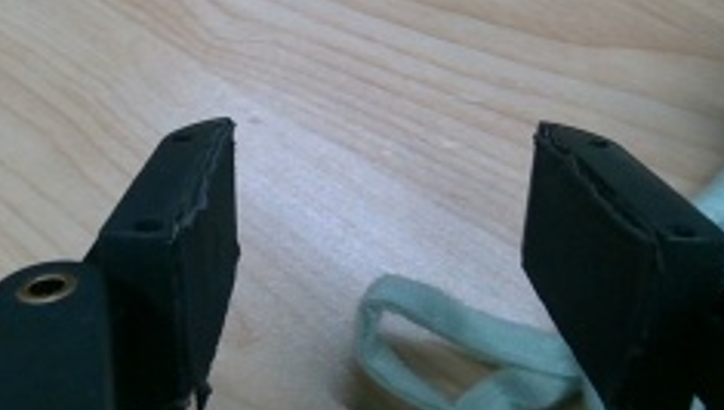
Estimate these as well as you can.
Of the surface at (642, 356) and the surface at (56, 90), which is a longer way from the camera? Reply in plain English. I think the surface at (56, 90).
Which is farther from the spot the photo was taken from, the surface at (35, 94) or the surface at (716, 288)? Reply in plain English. Probably the surface at (35, 94).
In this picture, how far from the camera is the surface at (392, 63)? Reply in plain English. It's roughly 17.0 centimetres from the lens.
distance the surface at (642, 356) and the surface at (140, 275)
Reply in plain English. They're about 5.6 centimetres apart.
